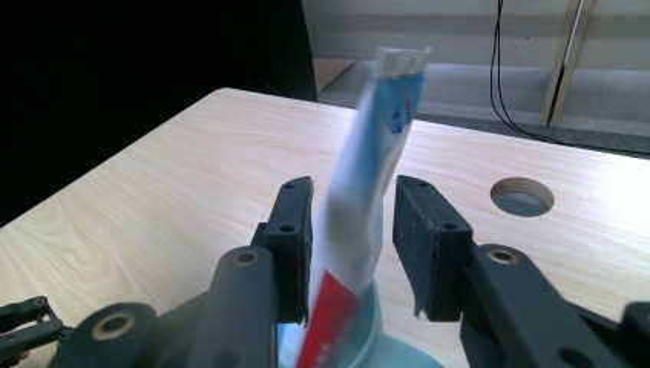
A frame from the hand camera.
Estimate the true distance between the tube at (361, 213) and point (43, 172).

The segment joining the tube at (361, 213) and point (43, 172) has a length of 1172 millimetres.

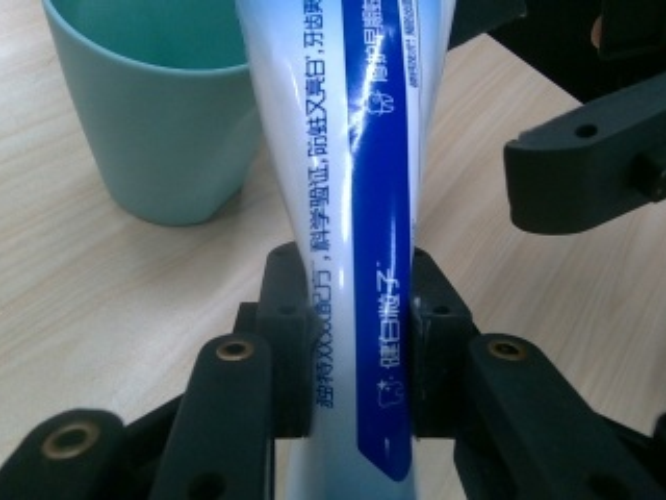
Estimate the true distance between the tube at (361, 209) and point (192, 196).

The segment joining the tube at (361, 209) and point (192, 196) has a length of 134 millimetres.

